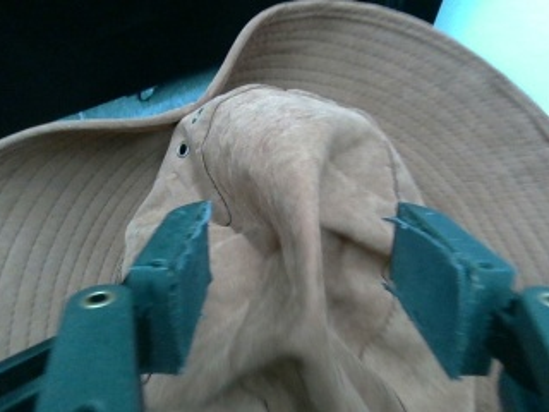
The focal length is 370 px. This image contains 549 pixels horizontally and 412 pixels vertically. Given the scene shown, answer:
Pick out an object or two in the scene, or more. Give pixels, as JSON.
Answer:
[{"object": "hat", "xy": [309, 258]}]

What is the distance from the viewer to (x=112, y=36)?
0.978 m

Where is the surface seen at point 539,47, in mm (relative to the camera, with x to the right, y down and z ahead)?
(810, -486, 1144)

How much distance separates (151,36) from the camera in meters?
1.035

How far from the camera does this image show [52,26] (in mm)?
881

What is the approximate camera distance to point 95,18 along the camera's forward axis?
918mm

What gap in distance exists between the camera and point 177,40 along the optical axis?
1.079 metres

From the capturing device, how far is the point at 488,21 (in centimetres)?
120.0

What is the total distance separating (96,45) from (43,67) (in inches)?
5.75

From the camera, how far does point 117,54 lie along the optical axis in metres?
1.022

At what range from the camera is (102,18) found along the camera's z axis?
92.6 centimetres

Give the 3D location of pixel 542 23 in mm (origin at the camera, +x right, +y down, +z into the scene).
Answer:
(787, -536, 1098)
